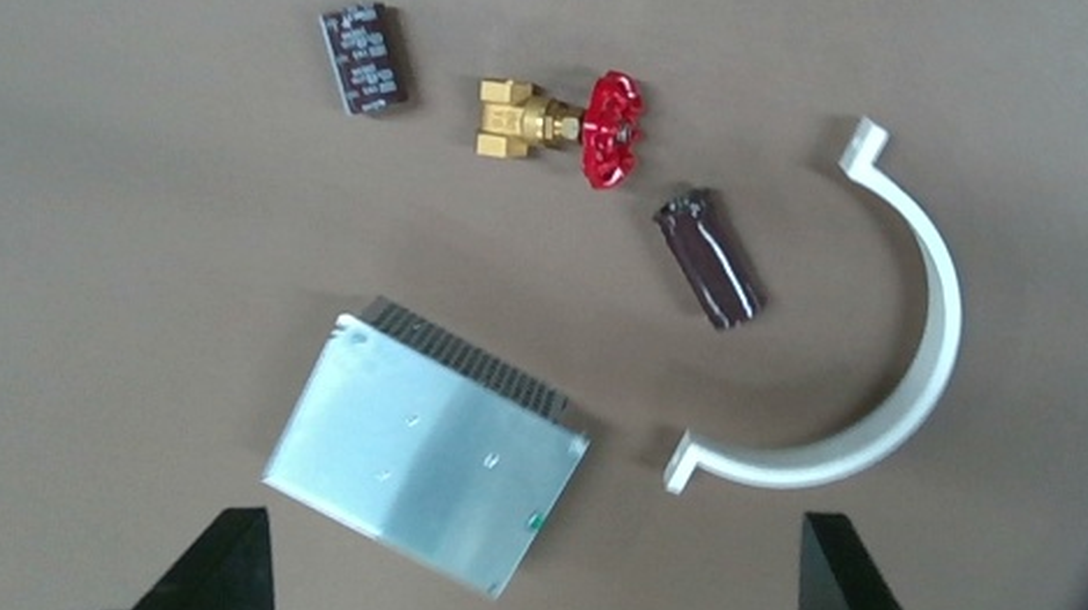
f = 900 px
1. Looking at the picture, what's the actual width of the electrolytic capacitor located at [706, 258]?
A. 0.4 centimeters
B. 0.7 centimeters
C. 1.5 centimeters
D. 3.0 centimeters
D
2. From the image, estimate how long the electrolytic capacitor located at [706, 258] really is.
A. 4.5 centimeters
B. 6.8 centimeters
B
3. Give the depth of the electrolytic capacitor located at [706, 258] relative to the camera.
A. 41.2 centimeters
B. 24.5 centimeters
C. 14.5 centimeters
A
